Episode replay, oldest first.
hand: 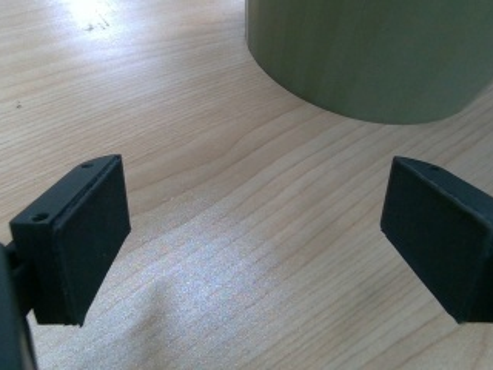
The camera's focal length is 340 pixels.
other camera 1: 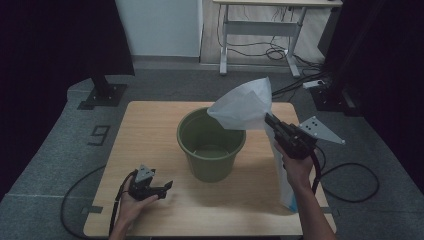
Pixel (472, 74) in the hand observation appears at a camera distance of 0.167 metres.
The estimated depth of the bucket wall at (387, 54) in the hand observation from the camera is 0.156 metres.
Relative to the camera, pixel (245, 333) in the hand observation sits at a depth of 0.123 metres.
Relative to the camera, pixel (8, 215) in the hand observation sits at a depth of 0.141 metres.
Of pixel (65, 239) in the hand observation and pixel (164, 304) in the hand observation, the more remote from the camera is pixel (164, 304) in the hand observation.
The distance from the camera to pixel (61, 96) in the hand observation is 0.182 metres.
